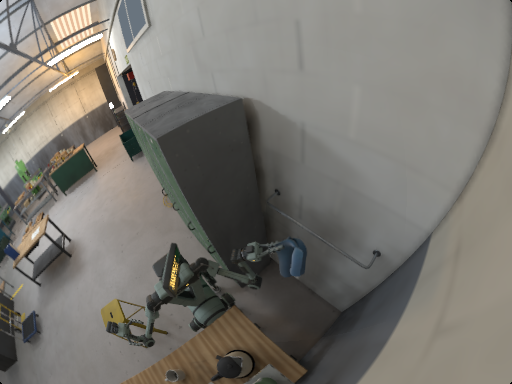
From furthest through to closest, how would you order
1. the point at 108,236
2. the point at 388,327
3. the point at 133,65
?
the point at 108,236 > the point at 133,65 > the point at 388,327

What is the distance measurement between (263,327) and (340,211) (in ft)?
4.85

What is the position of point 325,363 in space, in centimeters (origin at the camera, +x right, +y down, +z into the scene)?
(33.8, 83.5, 62.5)

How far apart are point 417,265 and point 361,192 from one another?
1.247ft

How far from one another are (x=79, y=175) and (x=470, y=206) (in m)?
7.18

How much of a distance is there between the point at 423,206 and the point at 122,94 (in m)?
7.68

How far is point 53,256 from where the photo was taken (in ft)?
6.80

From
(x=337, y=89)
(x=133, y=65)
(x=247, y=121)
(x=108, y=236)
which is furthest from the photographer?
(x=108, y=236)

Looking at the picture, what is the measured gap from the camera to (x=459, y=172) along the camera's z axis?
13.33 inches

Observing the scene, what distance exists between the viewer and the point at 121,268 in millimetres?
2195

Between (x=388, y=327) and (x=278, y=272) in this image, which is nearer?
(x=388, y=327)

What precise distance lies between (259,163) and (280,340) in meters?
1.65

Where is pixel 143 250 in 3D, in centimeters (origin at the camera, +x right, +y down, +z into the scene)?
(-165.9, 86.3, 240.6)

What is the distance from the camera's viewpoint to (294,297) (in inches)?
69.68

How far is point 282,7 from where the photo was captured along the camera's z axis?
0.45 m

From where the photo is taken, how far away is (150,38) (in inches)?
49.25

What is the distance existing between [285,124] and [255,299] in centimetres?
175.3

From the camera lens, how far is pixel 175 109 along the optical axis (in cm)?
91.8

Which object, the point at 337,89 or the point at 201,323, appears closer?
the point at 337,89

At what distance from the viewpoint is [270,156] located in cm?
105.5

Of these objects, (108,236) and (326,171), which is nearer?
(326,171)

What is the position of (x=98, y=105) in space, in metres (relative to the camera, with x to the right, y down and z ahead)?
(-7.986, -4.386, 6.708)

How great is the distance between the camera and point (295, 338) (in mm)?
1453
